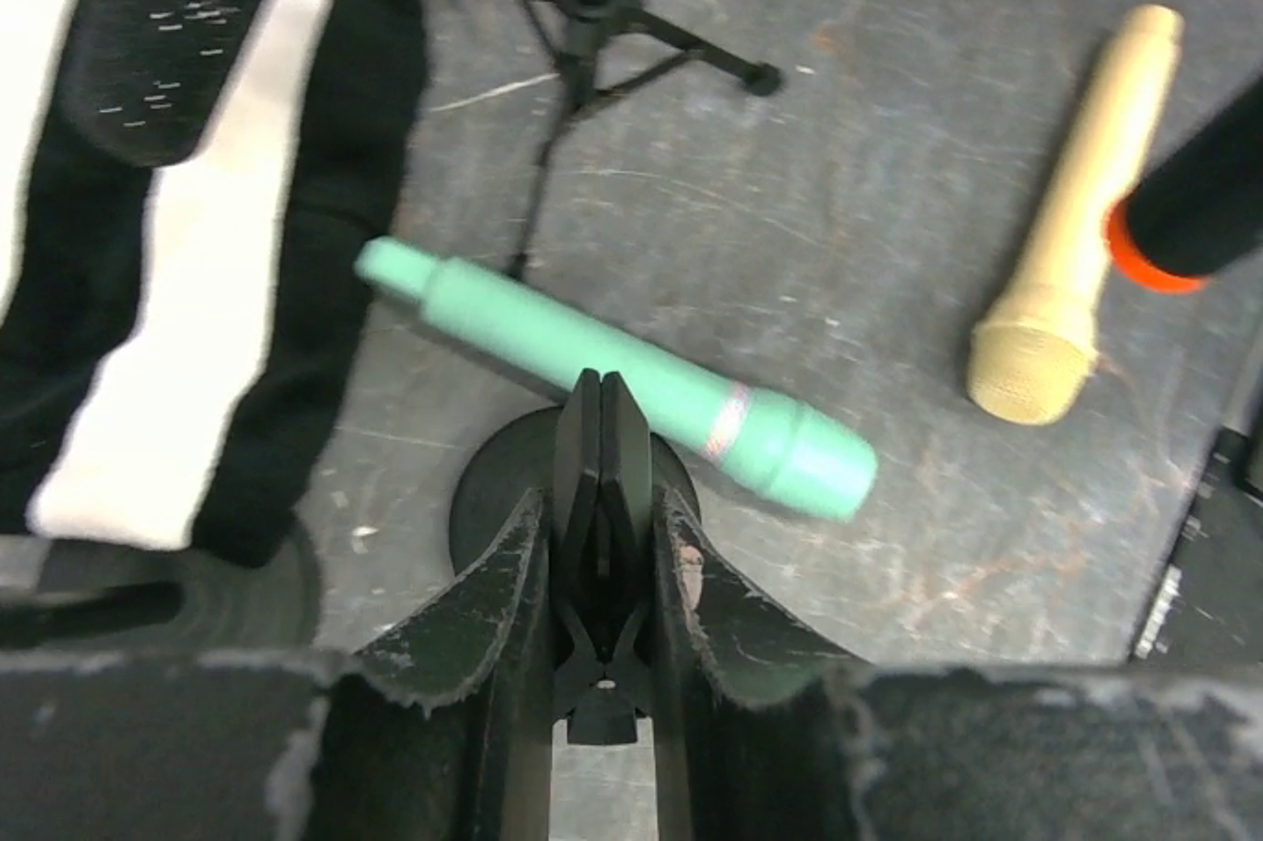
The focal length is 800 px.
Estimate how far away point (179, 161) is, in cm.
24.9
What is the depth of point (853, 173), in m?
0.40
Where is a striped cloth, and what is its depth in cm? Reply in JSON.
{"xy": [94, 308], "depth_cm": 33.0}
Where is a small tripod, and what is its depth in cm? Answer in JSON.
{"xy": [593, 2], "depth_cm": 29.7}
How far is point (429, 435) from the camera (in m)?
0.35
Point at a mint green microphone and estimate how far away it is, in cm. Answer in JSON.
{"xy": [777, 446], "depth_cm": 32.4}
